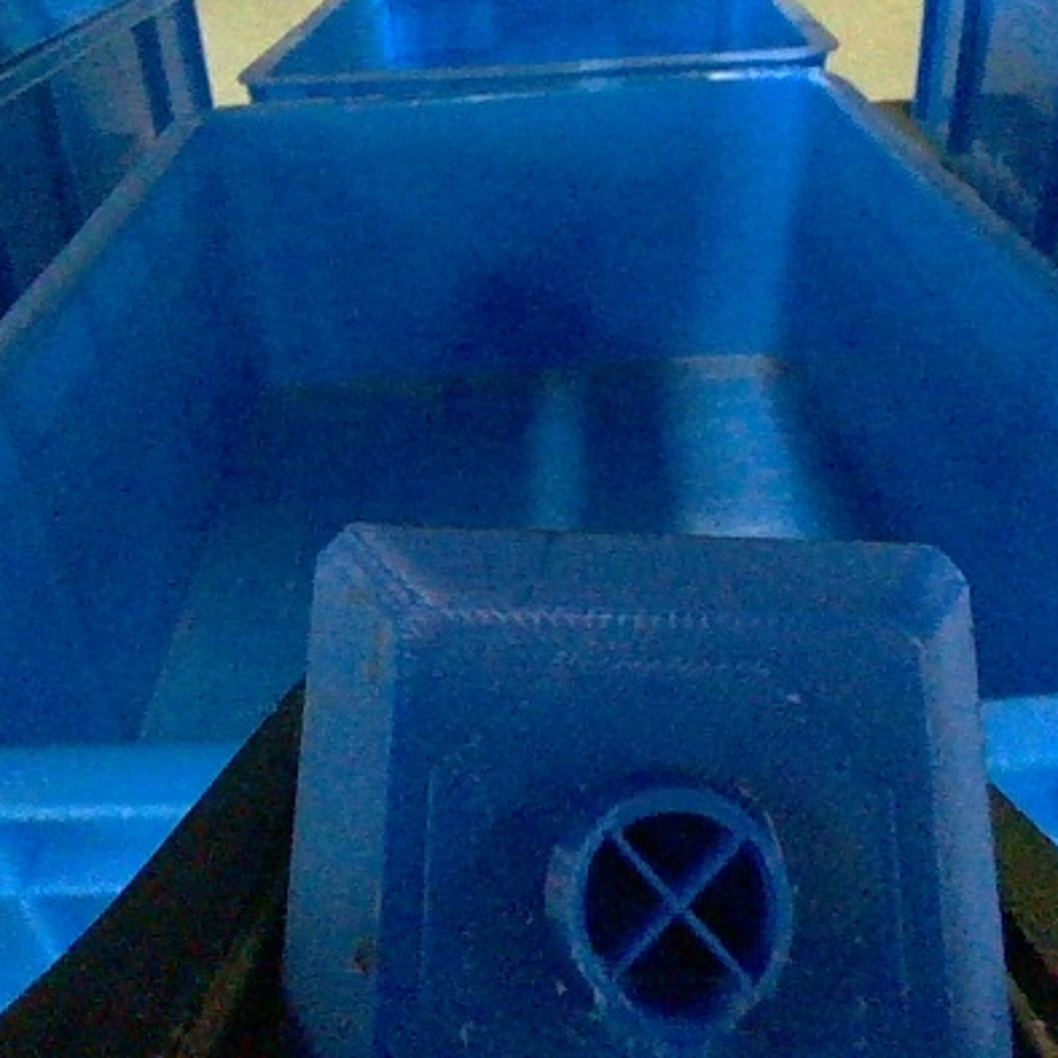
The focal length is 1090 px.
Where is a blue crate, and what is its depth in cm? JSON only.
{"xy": [465, 25], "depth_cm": 93.0}
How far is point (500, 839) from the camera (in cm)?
6.2
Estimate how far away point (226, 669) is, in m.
0.414
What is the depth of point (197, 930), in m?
0.062
